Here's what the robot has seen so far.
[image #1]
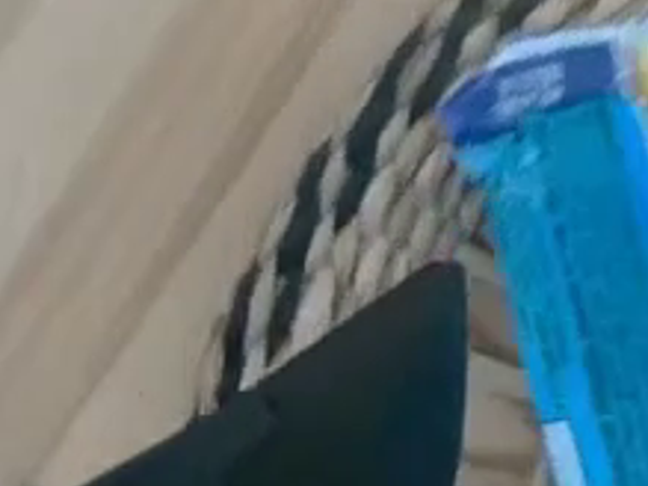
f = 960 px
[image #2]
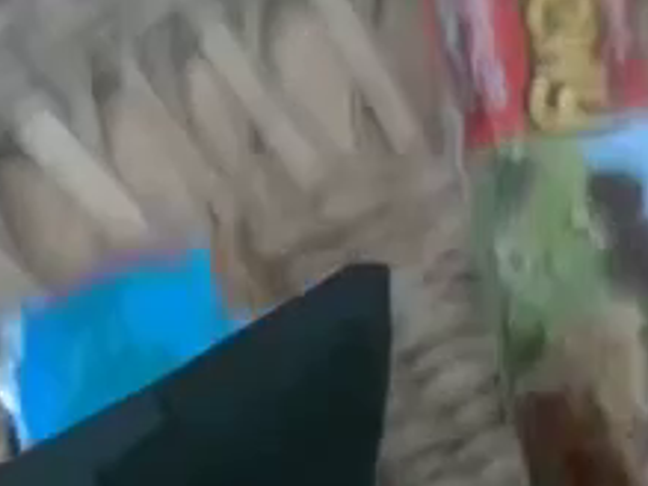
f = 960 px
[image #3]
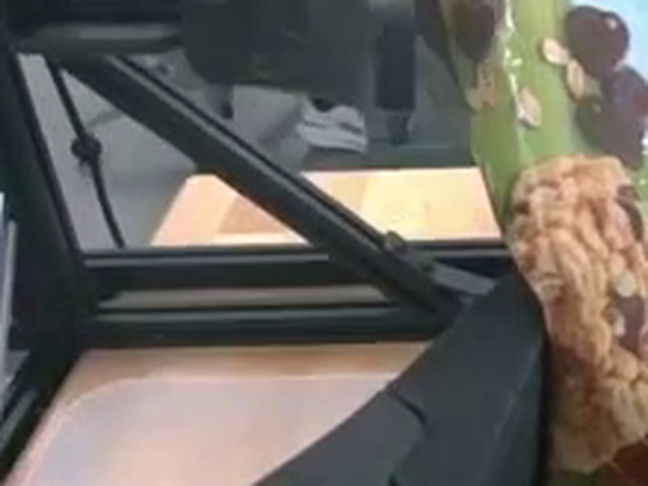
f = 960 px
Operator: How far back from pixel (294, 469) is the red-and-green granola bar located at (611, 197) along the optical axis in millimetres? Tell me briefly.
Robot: By about 24 millimeters.
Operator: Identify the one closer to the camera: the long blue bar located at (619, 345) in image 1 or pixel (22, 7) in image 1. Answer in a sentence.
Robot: The long blue bar located at (619, 345) in image 1 is closest.
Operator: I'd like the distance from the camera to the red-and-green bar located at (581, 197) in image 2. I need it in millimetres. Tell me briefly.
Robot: Roughly 119 millimeters from the viewpoint.
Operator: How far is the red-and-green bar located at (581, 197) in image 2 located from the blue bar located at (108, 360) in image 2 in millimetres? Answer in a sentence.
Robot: That's roughly 60 millimeters.
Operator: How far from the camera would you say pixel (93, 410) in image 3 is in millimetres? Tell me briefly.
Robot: Depth: 549 millimeters.
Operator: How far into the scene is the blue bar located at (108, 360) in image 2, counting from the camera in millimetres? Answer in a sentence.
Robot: I'd estimate 121 millimeters.
